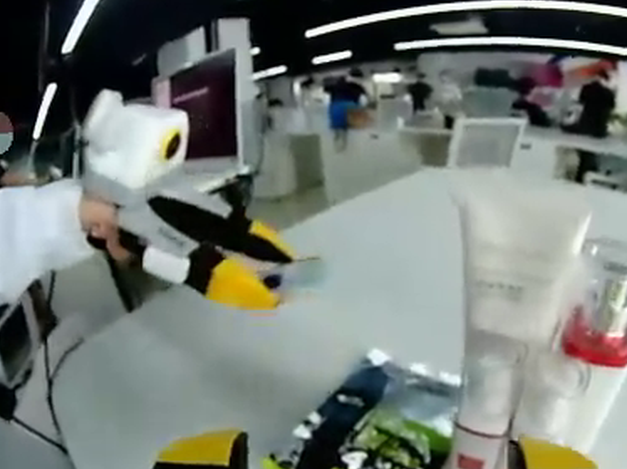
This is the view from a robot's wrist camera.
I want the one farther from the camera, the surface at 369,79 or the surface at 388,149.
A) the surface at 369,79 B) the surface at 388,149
A) the surface at 369,79

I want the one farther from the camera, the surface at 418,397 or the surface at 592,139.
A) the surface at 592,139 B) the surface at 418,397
A) the surface at 592,139

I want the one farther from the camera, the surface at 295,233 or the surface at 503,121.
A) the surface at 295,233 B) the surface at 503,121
B) the surface at 503,121

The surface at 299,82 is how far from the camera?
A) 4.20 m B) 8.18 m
A) 4.20 m

